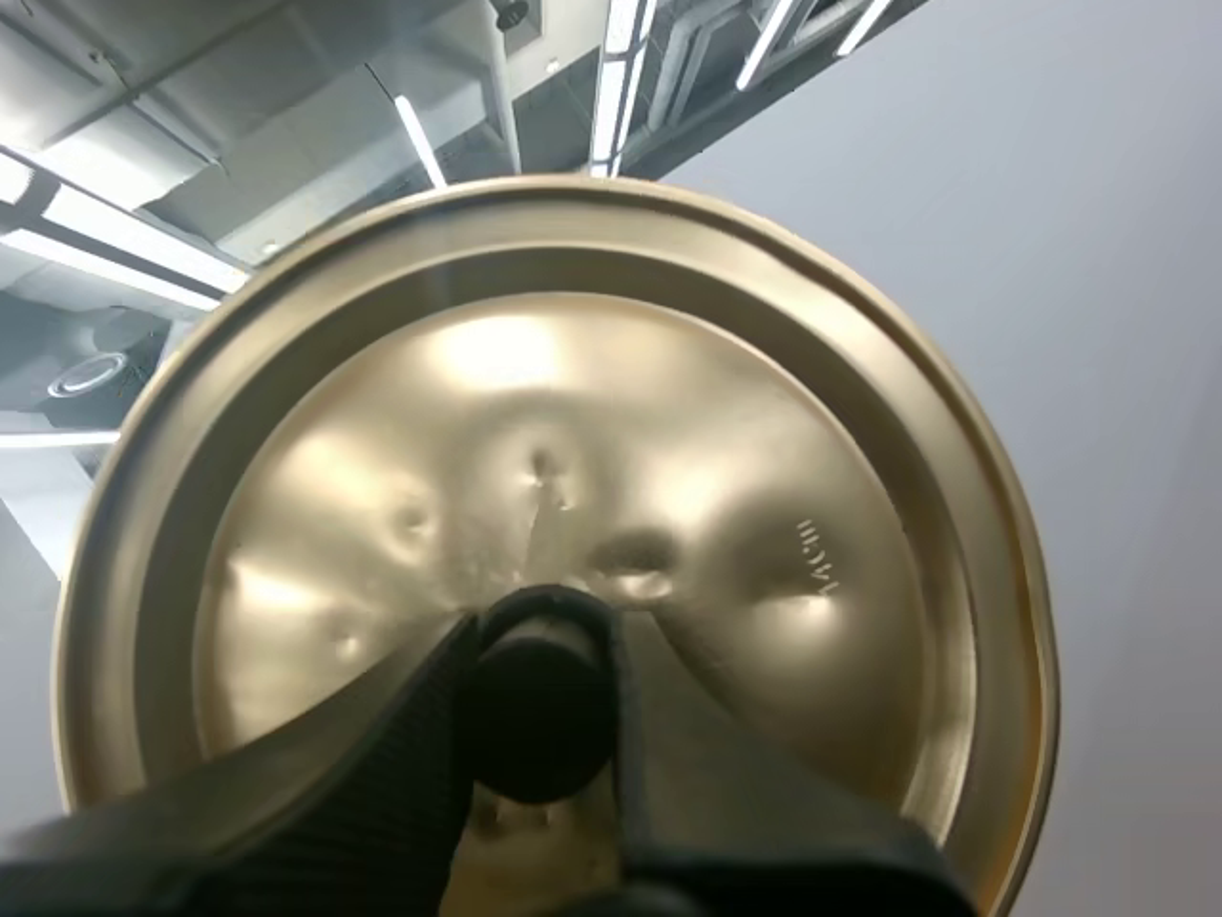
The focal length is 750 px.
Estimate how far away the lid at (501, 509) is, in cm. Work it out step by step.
Physical size ~ 16.8 cm
Endpoints: (109, 464), (1042, 573)
Size in the image = sqrt((1042 - 109)**2 + (573 - 464)**2) = 939 px
Distance = focal length * physical size / size in the image = 750 * 16.8 / 939 = 13.4 cm
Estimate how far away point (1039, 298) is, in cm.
54.6
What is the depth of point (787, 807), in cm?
6.2
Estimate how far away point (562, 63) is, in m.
3.213
